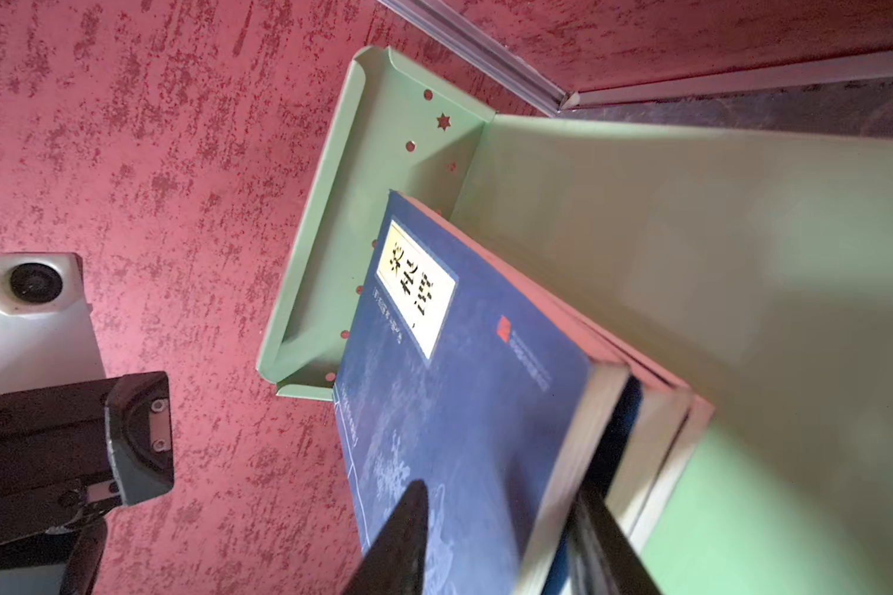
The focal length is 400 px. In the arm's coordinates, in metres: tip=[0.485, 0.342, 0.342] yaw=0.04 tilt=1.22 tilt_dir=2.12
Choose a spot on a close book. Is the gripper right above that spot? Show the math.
Close book: at (493, 399)
Where the gripper would land: (499, 507)
Error right in the image ~ -0.002 m
Error up in the image ~ 0.024 m
Image right, in the arm's axes = (cos(yaw), sin(yaw)) = (cos(0.04), sin(0.04)) = (0.999, 0.040)
Image up, in the arm's axes = (-sin(yaw), cos(yaw)) = (-0.040, 0.999)
Move = error right * image right + error up * image up = -0.002 * (0.999, 0.040) + 0.024 * (-0.040, 0.999) = (-0.003, 0.024) m
Target = tip + move = (0.485, 0.342) + (-0.003, 0.024) = (0.482, 0.366) m
Length of the move = sqrt((-0.003)**2 + 0.024**2) = 0.024 m
Lined up (within 0.02 m)? 0.024 >= 0.02, so no
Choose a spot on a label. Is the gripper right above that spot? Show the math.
Label: at (418, 283)
Where the gripper would land: (499, 507)
Error right in the image ~ -0.061 m
Error up in the image ~ 0.082 m
Image right, in the arm's axes = (cos(yaw), sin(yaw)) = (cos(0.04), sin(0.04)) = (0.999, 0.040)
Image up, in the arm's axes = (-sin(yaw), cos(yaw)) = (-0.040, 0.999)
Move = error right * image right + error up * image up = -0.061 * (0.999, 0.040) + 0.082 * (-0.040, 0.999) = (-0.064, 0.079) m
Target = tip + move = (0.485, 0.342) + (-0.064, 0.079) = (0.421, 0.421) m
Length of the move = sqrt((-0.064)**2 + 0.079**2) = 0.102 m
Lined up (within 0.02 m)? 0.102 >= 0.02, so no
